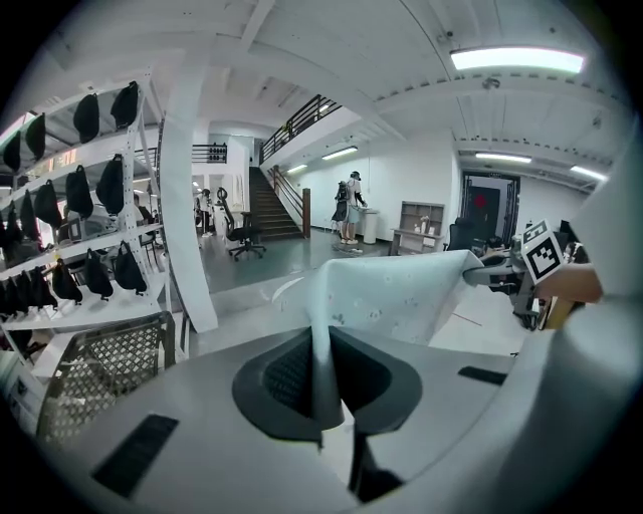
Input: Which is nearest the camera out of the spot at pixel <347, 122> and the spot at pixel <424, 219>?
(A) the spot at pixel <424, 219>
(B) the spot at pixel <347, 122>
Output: (B)
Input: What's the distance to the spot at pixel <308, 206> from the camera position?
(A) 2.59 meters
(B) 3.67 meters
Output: (B)
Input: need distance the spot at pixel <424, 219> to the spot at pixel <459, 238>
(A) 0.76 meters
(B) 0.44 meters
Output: (A)
